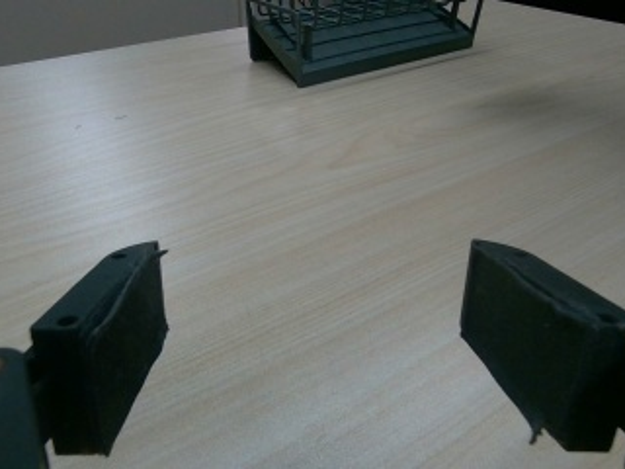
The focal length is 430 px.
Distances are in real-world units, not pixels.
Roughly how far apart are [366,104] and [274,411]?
0.30m

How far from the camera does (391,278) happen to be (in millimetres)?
214

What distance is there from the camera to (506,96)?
1.333 ft

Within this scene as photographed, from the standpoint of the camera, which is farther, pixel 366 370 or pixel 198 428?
pixel 366 370

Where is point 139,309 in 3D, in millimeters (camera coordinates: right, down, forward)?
(-32, 14, 77)

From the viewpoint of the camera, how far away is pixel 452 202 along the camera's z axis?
0.880 feet

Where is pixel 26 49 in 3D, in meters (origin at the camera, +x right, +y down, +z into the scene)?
(-0.965, -0.623, 1.351)

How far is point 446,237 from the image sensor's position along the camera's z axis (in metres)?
0.24

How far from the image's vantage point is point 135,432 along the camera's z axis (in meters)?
0.14

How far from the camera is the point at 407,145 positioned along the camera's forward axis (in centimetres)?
32.5

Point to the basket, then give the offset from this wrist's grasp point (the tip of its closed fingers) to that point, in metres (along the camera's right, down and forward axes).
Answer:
[362, 34], offset (0.052, -0.225, 0.351)

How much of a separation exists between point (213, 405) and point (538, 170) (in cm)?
26.5

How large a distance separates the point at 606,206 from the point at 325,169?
0.17 meters

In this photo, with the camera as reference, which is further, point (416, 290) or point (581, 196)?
point (581, 196)

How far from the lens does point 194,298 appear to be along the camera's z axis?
19.7 centimetres

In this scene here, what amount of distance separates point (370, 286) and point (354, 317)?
0.02 meters

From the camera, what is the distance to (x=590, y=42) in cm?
55.8

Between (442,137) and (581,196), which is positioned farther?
(442,137)
